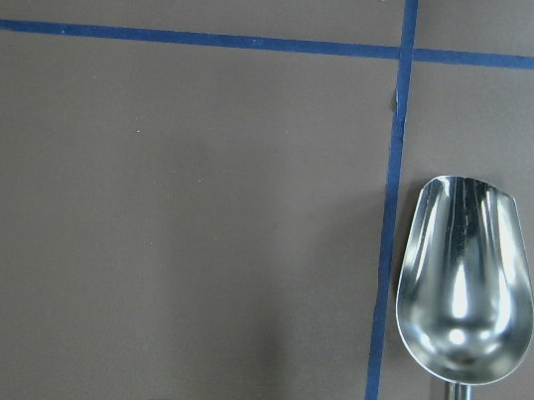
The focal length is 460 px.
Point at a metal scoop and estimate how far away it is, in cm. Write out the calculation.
Location: (464, 295)
Edge pixels: (398, 287), (530, 287)
Apparent size = 530 - 398 = 132 px
Real size ~ 9.7 cm
Depth = focal length * real size / apparent size = 460 * 9.7 / 132 = 33.8 cm
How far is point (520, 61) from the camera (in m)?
0.360
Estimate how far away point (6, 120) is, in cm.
39.5
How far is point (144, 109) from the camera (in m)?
0.385
